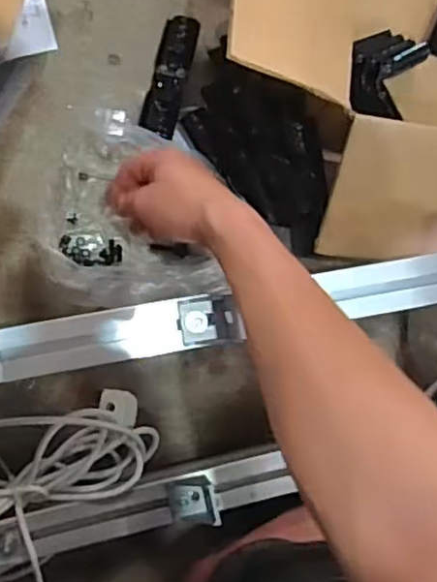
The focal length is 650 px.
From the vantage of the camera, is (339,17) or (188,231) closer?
(188,231)

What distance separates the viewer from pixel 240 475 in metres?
0.636

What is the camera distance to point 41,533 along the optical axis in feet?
1.926

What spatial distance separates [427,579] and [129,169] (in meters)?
0.381

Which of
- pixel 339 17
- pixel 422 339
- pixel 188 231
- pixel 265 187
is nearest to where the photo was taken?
pixel 188 231

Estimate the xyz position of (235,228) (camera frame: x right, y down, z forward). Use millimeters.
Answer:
(10, -44, 446)

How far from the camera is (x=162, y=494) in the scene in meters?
0.597

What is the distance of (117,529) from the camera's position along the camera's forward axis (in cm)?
60.2

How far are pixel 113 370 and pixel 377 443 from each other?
0.359 m

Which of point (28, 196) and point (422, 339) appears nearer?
point (28, 196)

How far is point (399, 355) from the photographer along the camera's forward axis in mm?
706

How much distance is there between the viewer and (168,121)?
64.2cm

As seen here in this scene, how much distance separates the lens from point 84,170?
63.9 centimetres

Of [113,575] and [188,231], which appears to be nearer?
[188,231]

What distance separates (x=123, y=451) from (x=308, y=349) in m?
0.325

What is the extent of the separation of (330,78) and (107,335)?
277 mm

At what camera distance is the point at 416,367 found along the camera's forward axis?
2.332ft

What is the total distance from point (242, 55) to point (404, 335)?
0.362m

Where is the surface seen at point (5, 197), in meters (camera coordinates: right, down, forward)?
(-0.214, -0.095, 0.629)

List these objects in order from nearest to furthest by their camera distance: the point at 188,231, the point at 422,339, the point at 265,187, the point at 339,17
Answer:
the point at 188,231 < the point at 339,17 < the point at 265,187 < the point at 422,339

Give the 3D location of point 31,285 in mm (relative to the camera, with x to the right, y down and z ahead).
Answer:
(-188, -7, 637)

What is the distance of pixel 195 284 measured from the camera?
0.577 metres

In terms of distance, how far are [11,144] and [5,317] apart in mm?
172
